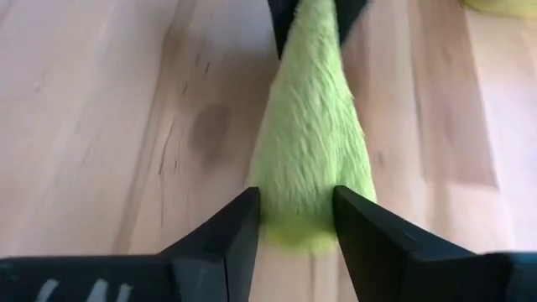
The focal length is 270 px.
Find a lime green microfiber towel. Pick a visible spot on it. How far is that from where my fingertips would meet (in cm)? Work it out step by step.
Where the fingertips would meet: pixel (296, 198), depth ≈ 10.9 cm
Lime green microfiber towel: pixel (310, 158), depth ≈ 10.3 cm
Forward = object depth - fingertip depth = 10.3 - 10.9 = -0.6 cm
Right of the fingertips ≈ 0.5 cm
Down from the fingertips ≈ -1.6 cm
Total distance = √(forward² + right² + down²) = √((-0.6)² + 0.5² + (-1.6)²) = 1.8 cm
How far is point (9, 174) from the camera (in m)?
0.108
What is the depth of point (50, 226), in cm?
10.4
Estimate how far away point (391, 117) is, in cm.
14.3
